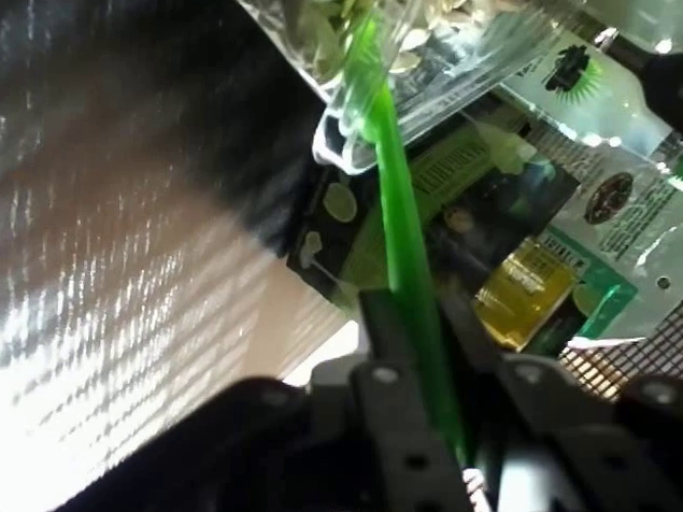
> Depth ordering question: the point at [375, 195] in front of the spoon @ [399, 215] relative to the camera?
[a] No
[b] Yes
[a]
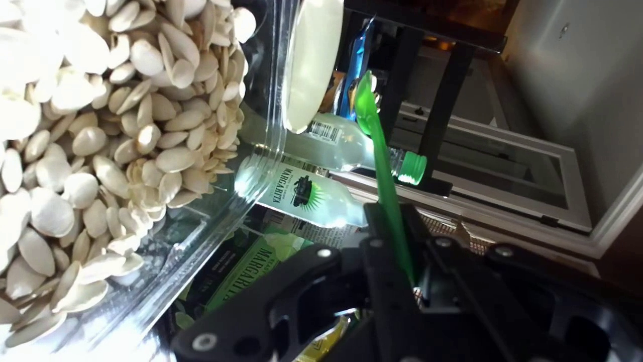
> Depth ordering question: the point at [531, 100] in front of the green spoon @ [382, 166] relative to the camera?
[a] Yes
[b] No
[b]
